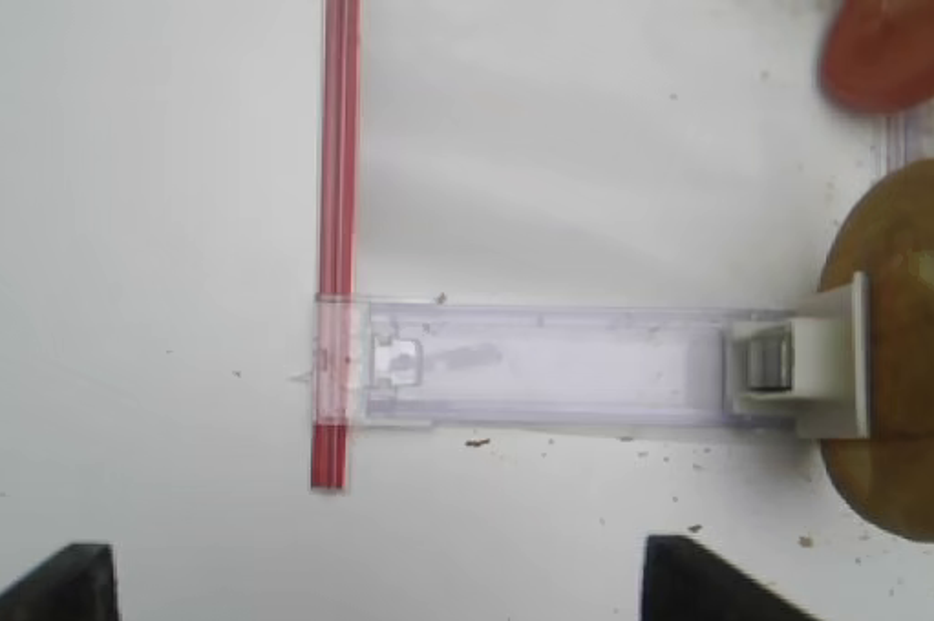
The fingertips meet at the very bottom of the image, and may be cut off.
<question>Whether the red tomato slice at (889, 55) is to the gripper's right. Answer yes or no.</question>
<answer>yes</answer>
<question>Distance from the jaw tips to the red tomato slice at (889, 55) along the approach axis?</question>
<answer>162 millimetres</answer>
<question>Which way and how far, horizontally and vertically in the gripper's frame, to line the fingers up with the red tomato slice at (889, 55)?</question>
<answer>right 143 millimetres / up 67 millimetres</answer>
